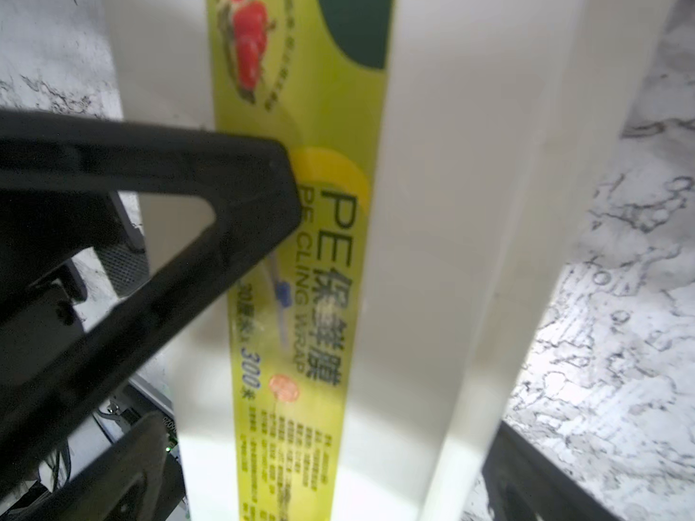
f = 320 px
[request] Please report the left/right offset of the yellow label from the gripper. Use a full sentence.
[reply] Seen from the wrist camera, the yellow label is offset from the fingertips by 0.2 in to the left.
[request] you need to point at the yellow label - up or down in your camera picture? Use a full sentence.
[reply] In the gripper's camera frame, the direction toward the yellow label is up.
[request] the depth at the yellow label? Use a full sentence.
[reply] The yellow label appears at a camera distance of 2.2 in.
